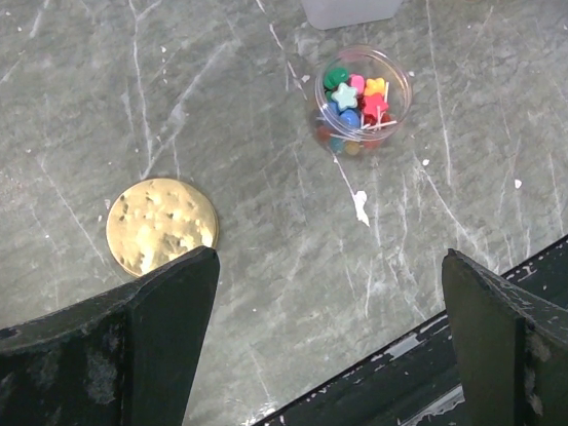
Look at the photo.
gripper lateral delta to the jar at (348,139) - Right 0.6 cm.
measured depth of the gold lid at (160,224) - 35.1 cm.
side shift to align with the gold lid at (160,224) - Left 14.2 cm.
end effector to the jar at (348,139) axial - 21.2 cm.
